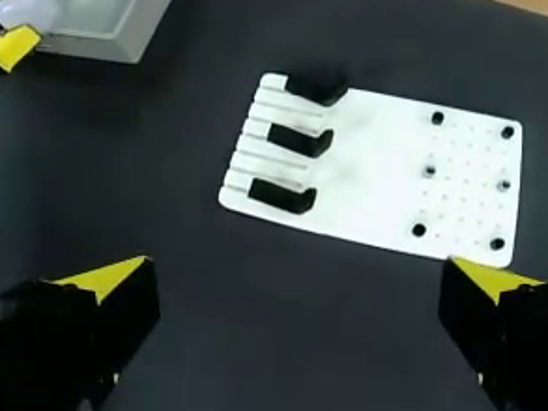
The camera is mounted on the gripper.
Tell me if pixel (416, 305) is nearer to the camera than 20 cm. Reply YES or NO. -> NO
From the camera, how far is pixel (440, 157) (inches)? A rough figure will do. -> 15 in
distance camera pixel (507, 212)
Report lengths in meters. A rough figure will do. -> 0.34 m
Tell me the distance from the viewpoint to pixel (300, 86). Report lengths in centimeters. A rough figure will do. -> 39 cm
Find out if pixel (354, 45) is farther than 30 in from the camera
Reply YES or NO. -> NO
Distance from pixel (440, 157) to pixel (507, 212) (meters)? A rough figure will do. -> 0.09 m
